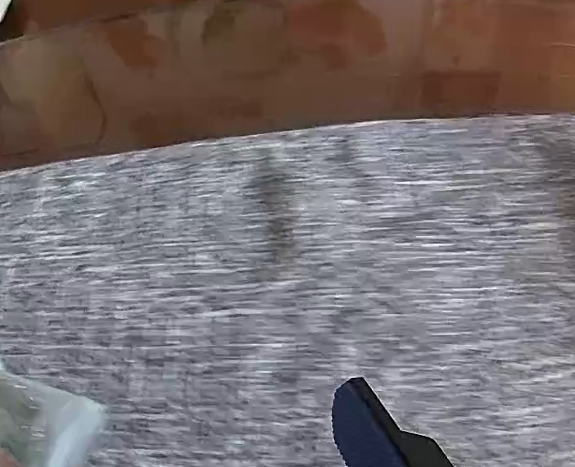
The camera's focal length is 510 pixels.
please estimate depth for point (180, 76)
Maybe 23.2 centimeters.
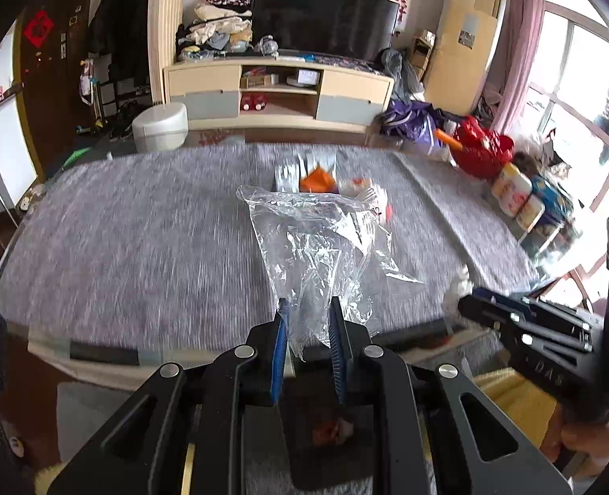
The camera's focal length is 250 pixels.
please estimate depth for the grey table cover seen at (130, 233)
Maybe 27.5 centimeters.
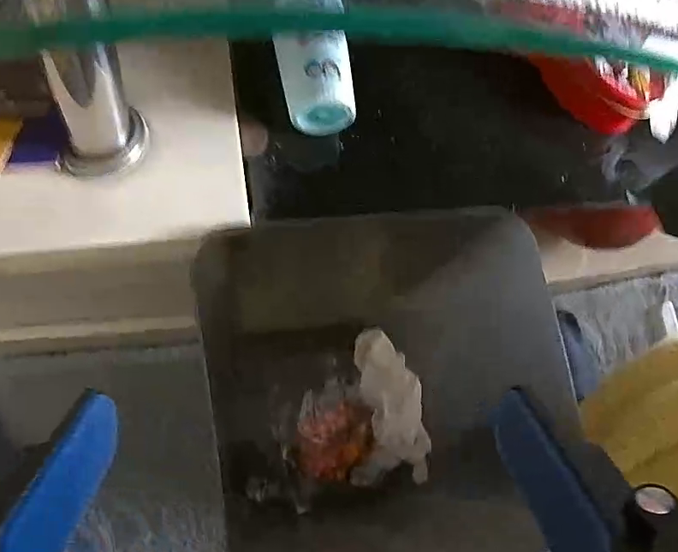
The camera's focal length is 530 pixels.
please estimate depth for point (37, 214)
Maybe 24.0 centimeters.
